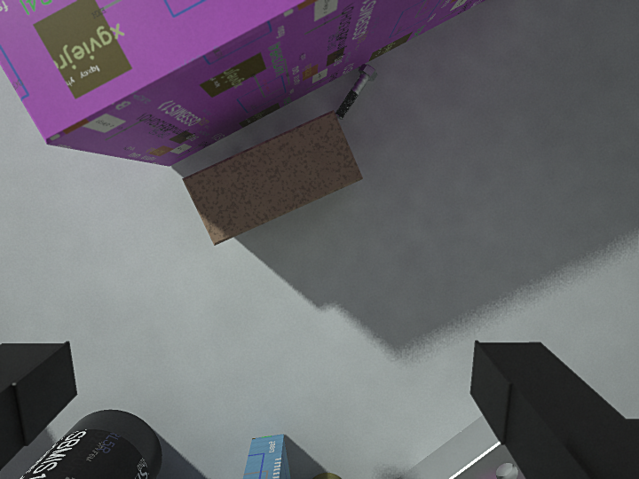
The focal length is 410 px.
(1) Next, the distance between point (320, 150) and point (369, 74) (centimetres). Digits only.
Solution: 4.5
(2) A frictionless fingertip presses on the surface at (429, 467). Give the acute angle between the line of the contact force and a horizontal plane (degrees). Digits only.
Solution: 0
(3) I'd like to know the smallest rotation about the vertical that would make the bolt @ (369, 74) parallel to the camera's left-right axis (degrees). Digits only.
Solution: 56
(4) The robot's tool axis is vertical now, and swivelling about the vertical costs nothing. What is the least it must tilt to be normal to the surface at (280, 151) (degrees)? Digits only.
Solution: 0
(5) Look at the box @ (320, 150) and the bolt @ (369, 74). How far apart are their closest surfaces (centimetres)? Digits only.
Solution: 0.4
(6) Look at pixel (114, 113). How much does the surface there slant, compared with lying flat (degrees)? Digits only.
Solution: 88
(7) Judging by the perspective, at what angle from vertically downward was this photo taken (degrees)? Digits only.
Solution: 7
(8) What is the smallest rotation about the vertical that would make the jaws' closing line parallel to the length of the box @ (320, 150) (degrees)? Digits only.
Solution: 24
